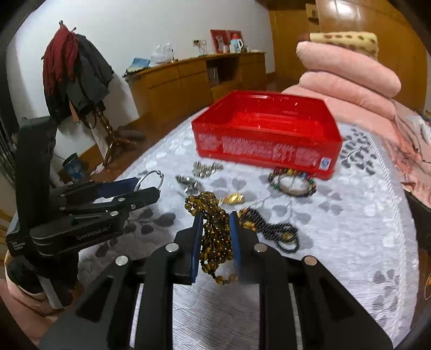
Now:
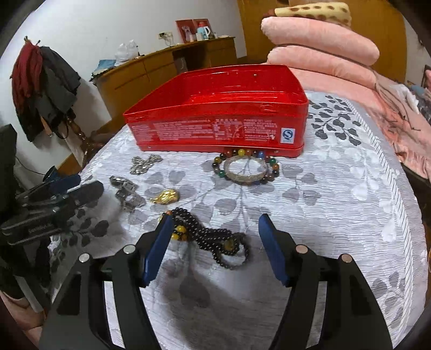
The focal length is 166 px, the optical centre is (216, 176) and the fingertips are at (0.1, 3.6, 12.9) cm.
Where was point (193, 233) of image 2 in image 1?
[260, 226]
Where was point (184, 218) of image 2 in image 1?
[254, 215]
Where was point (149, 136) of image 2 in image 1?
[214, 146]
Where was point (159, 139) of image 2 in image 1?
[222, 150]
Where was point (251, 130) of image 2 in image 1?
[300, 156]
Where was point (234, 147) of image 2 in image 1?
[284, 167]
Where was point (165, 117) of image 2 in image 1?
[235, 134]
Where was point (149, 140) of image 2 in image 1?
[213, 149]
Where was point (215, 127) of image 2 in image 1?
[274, 150]
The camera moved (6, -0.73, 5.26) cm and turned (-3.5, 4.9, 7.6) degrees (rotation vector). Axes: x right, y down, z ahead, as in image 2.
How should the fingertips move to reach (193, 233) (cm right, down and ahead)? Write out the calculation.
In image 1: (260, 226)
Lens distortion: too large to triangulate
Depth by eye: about 13.2 cm
Right of the camera: about -1.9 cm
Down from the camera: about 4.7 cm
Offset = (right, down, depth) - fingertips = (-1.9, 4.7, 13.2) - (0.1, 3.6, 12.9) = (-2.0, 1.1, 0.3) cm
Between the fingers? maybe
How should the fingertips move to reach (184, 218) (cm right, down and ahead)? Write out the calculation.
In image 1: (254, 215)
Lens distortion: small
With the camera's turn undone = (254, 215) rotated by (3.5, -4.9, -7.6) degrees = (243, 200)
Disparity in x = 243 - 184 = 59 px
Pixels from centre = 243 - 216 = 27 px
Depth = (focal length * move right - pixels from centre * move ahead) / disparity = (166 * 6 - 27 * 5.26) / 59 = (996 - 142.02) / 59 = 853.98 / 59 = 14.5 cm
Right of the camera = (x - centre x) * depth / focal length = (184 - 216) * 14.5 / 166 = -2.8 cm
Down from the camera = (y - centre y) * depth / focal length = (218 - 176) * 14.5 / 166 = 3.7 cm
Offset = (right, down, depth) - fingertips = (-2.8, 3.7, 14.5) - (0.1, 3.6, 12.9) = (-2.9, 0.1, 1.6) cm
Between the fingers? maybe
